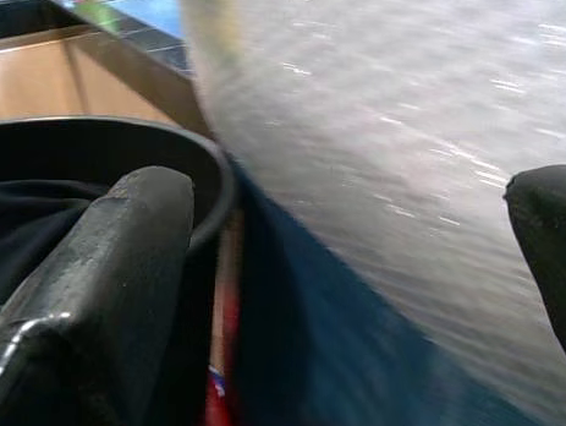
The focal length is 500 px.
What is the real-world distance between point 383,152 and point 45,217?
337 millimetres

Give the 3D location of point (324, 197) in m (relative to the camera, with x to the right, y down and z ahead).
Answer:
(0.018, -0.007, 0.219)

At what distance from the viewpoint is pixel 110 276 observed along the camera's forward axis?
0.063m

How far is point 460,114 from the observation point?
0.457 feet

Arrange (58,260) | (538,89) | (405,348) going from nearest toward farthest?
(58,260) → (538,89) → (405,348)

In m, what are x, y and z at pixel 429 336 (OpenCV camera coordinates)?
(0.059, 0.049, 0.199)

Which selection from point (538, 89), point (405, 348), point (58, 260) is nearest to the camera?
point (58, 260)

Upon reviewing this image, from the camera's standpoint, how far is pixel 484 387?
0.611ft

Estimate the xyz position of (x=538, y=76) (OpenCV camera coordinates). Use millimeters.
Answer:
(62, -33, 118)

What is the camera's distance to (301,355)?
0.310 metres

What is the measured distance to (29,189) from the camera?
1.460ft

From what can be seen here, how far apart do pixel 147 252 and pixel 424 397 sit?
18.7 centimetres

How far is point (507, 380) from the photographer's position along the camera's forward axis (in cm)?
17.3

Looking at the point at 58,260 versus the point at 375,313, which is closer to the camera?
the point at 58,260

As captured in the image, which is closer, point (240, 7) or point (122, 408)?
point (122, 408)

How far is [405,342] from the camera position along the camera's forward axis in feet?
0.716

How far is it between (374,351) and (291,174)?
96 mm

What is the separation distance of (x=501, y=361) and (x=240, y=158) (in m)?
0.177

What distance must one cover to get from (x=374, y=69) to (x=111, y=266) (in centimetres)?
12.3

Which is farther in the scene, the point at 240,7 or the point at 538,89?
the point at 240,7

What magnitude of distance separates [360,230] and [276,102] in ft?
0.228

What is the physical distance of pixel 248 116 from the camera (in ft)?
0.837

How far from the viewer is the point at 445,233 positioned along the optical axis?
16.2cm
